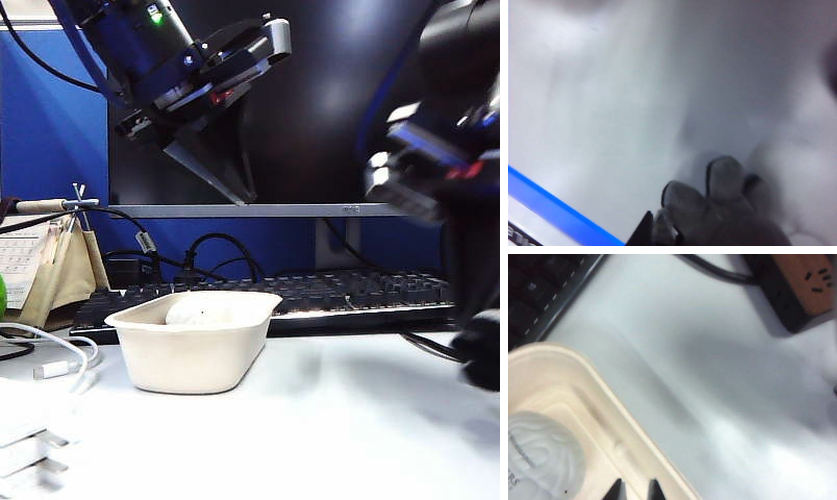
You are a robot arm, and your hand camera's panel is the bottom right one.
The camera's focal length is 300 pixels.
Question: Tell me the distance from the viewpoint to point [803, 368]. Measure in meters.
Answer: Its depth is about 0.261 meters.

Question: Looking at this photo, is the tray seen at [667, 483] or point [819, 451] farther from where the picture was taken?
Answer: Point [819, 451] is further away.

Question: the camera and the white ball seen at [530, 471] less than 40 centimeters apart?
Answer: yes

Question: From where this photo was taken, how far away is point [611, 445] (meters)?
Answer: 0.231 meters or so.

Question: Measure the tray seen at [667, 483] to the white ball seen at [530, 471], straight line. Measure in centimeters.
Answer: Around 8.4 centimeters, point to point.

